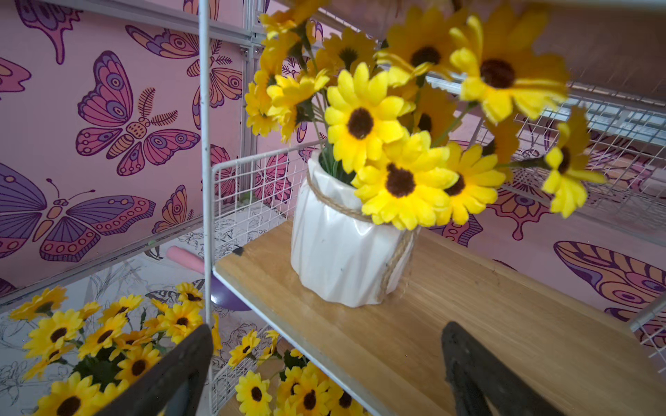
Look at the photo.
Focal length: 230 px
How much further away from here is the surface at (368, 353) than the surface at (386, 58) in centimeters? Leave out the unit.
4.3
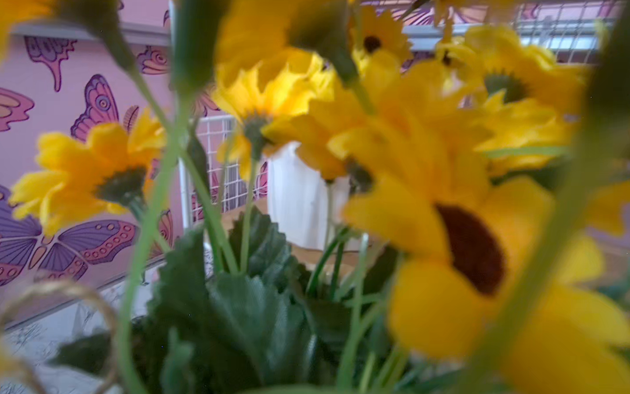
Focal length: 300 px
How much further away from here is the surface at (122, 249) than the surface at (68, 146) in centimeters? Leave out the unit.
51.2
